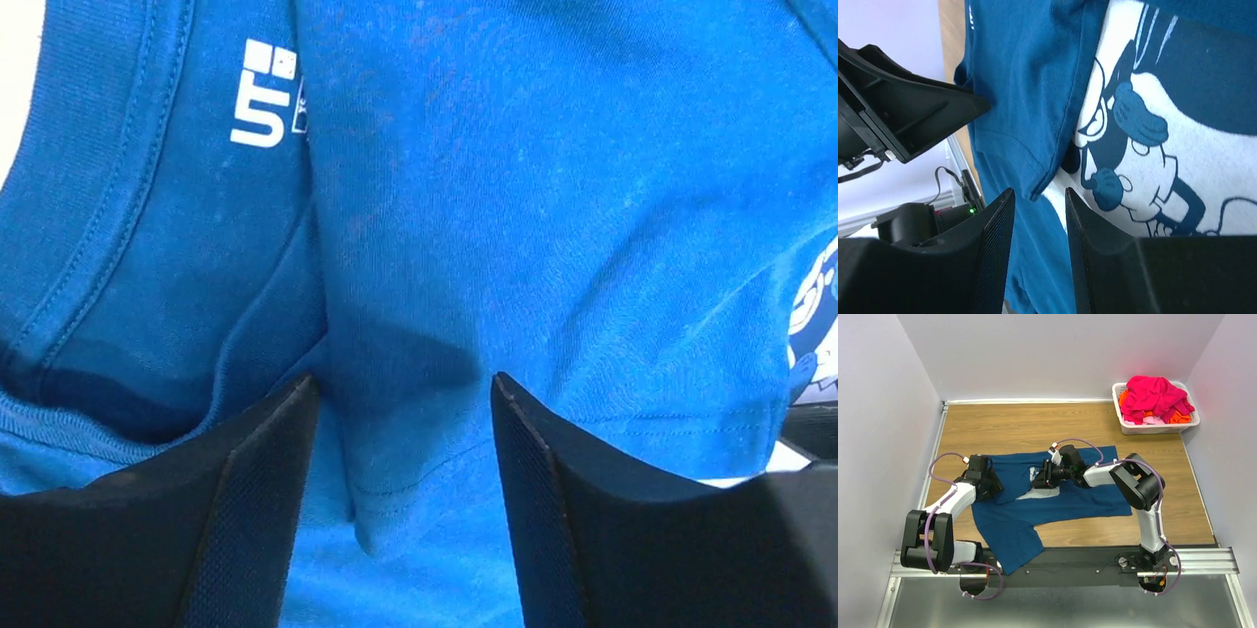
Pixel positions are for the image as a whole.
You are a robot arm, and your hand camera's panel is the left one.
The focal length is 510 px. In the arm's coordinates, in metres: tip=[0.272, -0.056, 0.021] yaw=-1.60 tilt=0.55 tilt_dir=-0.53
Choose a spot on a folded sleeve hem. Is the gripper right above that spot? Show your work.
Folded sleeve hem: pixel (373, 503)
Where the gripper would land: (400, 385)
Gap right in the image ≈ -0.011 m
Gap up in the image ≈ -0.034 m
Image right, in the arm's axes = (cos(yaw), sin(yaw)) = (cos(-1.60), sin(-1.60)) = (-0.029, -1.000)
Image up, in the arm's axes = (-sin(yaw), cos(yaw)) = (1.000, -0.029)
Move = gap right · image right + gap up · image up = -0.011 · (-0.029, -1.000) + (-0.034) · (1.000, -0.029) = (-0.034, 0.012) m
New position = tip + move = (0.272, -0.056) + (-0.034, 0.012) = (0.238, -0.044) m
Distance to move = √((-0.034)² + 0.012²) = 0.036 m
Lined up (within 0.02 m)? 0.036 ≥ 0.02, so no
